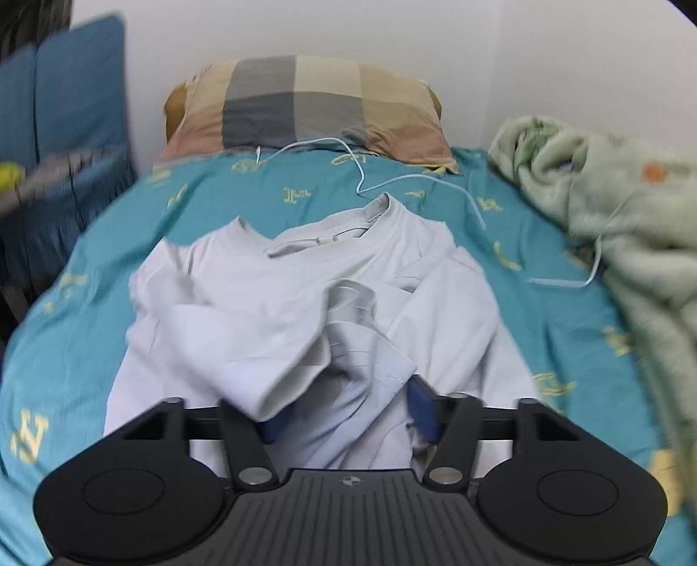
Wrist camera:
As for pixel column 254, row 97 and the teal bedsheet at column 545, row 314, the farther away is pixel column 254, row 97.
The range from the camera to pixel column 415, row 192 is 48.1 centimetres.
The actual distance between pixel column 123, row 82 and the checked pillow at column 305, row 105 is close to 67.0 centimetres.
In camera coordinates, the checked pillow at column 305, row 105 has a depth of 64.8 centimetres.
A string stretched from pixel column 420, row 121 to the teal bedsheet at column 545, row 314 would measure 63.9 centimetres.
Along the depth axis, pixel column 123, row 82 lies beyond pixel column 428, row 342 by 48.9 centimetres.
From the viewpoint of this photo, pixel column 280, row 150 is 58.3 centimetres away.
